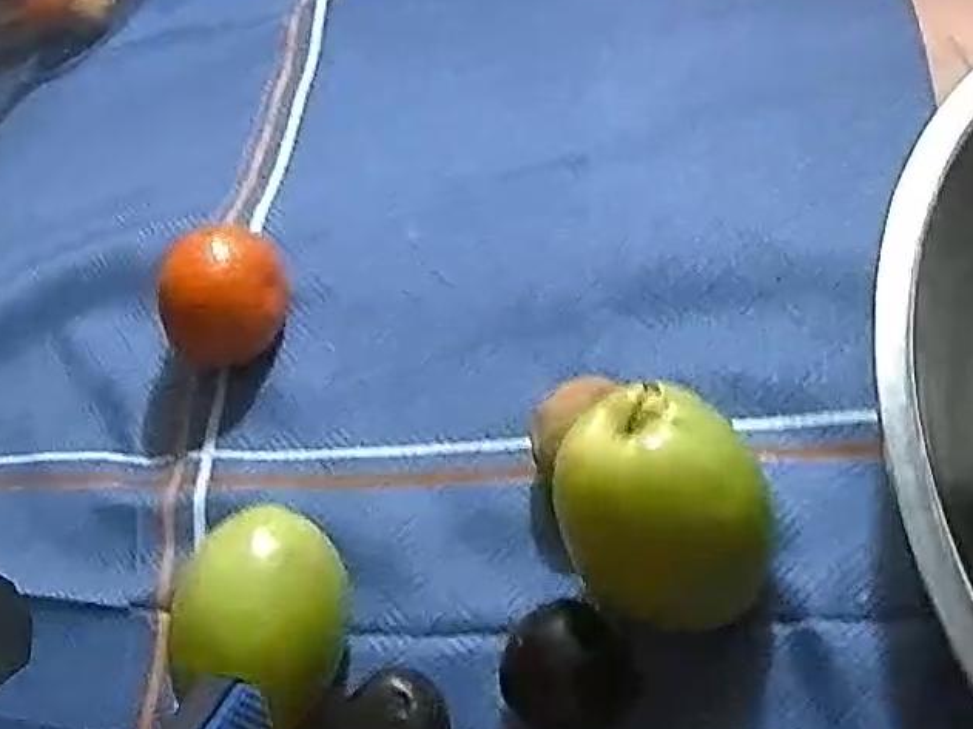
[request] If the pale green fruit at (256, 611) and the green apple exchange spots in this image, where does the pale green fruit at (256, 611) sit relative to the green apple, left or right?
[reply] Right.
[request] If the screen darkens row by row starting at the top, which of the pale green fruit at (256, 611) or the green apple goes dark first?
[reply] The green apple.
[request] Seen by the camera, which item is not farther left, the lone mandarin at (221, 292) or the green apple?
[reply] The green apple.
